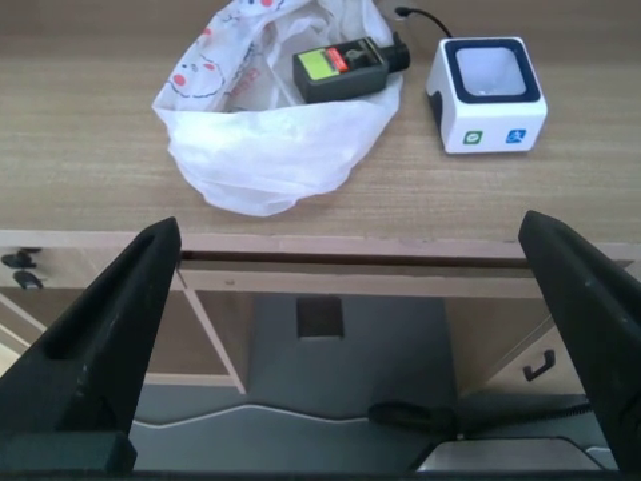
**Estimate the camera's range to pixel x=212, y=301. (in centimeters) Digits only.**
68.0

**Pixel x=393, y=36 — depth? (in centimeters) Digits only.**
53.9

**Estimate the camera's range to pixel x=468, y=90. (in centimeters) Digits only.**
45.0

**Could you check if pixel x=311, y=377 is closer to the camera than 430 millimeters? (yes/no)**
no

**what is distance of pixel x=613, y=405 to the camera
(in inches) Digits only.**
3.6

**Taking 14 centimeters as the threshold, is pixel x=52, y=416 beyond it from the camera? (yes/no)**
no

